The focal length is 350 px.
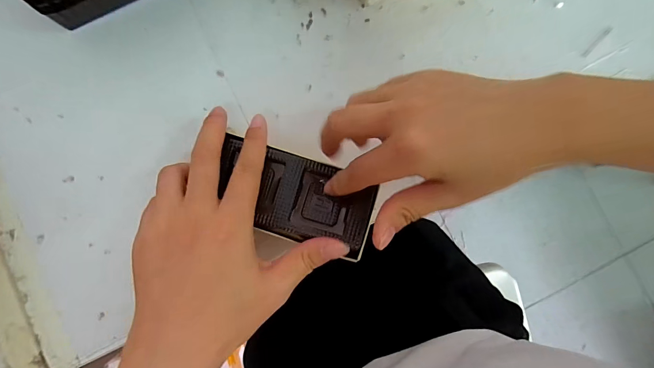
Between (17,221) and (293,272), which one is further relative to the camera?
(17,221)

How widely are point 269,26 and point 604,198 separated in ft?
3.750

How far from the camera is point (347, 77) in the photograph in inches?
10.81

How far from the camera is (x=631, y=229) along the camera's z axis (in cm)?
101.3

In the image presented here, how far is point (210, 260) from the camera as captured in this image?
0.193m

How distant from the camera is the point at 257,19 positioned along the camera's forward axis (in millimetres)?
278

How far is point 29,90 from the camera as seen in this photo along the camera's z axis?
25.8cm

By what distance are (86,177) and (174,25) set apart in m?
0.133

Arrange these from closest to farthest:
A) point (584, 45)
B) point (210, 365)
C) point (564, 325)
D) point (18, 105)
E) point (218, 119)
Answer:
point (210, 365) → point (218, 119) → point (18, 105) → point (584, 45) → point (564, 325)

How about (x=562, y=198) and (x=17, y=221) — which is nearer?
(x=17, y=221)

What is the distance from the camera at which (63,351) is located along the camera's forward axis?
24.1 centimetres

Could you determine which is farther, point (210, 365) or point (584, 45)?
point (584, 45)

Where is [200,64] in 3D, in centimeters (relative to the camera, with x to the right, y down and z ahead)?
(-9.7, -9.2, 27.0)

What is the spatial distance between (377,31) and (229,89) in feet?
0.413

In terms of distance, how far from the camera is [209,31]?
27.4 centimetres

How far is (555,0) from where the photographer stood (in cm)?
29.4

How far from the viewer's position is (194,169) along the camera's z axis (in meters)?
0.207

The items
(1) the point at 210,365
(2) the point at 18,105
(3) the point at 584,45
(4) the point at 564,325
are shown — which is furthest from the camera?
(4) the point at 564,325

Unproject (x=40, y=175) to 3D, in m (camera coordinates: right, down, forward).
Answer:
(-0.207, -0.006, 0.253)

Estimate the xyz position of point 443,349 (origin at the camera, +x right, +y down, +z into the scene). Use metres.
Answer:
(0.109, 0.155, 0.328)

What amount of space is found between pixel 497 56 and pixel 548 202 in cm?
85.2

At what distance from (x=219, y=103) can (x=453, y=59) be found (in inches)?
7.47

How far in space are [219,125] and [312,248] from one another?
99 mm
